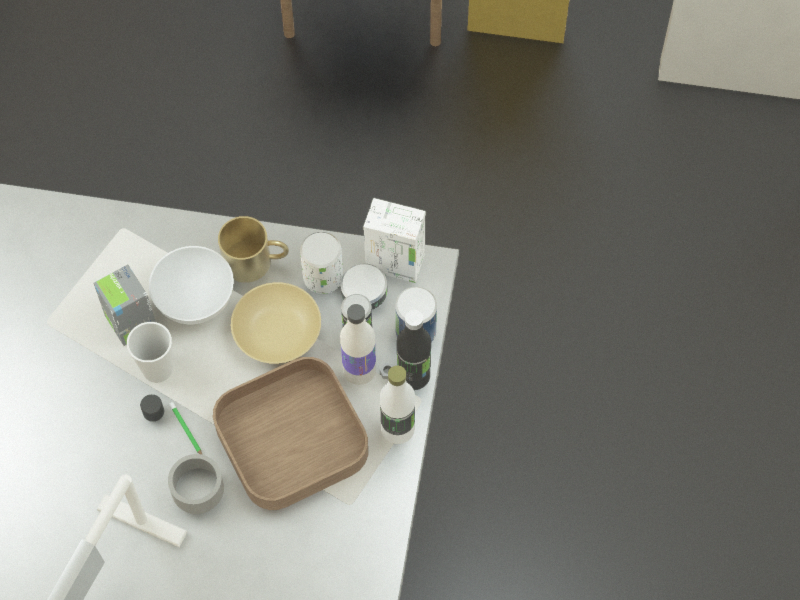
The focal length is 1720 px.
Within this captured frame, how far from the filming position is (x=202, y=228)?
3218 mm

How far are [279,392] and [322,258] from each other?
251 mm

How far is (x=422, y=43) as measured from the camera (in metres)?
4.441

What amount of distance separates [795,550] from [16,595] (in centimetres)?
178.2

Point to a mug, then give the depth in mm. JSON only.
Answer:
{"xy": [247, 248], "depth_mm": 3194}

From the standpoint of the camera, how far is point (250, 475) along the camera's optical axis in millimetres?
2987

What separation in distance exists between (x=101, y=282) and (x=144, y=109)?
1418 mm

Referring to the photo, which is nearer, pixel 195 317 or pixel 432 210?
pixel 195 317

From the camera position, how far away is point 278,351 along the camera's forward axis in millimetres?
3095

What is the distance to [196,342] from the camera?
10.198 ft

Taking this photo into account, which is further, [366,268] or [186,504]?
[366,268]

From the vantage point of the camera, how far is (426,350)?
2.944 metres

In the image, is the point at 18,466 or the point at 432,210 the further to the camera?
the point at 432,210

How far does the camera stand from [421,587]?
12.395 ft

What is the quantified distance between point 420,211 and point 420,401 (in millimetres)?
338

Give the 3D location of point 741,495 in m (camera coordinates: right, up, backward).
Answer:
(0.771, -0.441, -3.872)

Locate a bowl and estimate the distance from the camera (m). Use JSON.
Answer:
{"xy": [275, 322], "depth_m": 3.122}

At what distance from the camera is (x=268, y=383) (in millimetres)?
3060

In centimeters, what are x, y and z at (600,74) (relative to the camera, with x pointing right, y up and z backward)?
(51.4, 57.8, -439.5)
